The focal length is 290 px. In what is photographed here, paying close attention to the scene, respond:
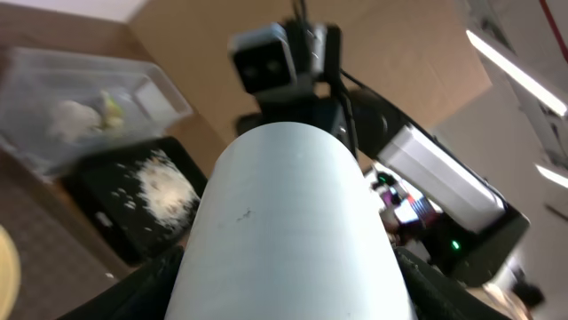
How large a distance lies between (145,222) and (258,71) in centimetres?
38.7

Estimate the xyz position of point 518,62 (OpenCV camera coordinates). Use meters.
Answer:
(2.061, -0.870, 2.529)

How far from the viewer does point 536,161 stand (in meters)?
3.170

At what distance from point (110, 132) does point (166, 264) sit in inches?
18.83

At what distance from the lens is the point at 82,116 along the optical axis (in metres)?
0.439

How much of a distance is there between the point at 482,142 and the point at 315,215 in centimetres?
379.4

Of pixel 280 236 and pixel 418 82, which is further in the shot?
pixel 418 82

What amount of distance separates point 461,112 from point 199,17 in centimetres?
314.2

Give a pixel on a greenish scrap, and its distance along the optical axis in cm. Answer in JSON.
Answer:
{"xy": [110, 106], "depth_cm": 54.0}

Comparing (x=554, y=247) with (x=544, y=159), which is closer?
(x=544, y=159)

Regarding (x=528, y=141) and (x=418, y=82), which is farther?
(x=528, y=141)

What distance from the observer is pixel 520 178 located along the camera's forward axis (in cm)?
323.8

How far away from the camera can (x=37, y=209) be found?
14.09 inches

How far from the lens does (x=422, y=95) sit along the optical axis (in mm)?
870

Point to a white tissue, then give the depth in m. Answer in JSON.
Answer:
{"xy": [71, 116], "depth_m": 0.427}

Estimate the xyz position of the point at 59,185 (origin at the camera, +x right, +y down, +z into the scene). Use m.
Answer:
(-0.314, 0.034, 0.394)

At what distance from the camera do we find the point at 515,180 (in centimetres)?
324.9

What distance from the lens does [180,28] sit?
860 millimetres

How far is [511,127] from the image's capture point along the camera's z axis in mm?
3101
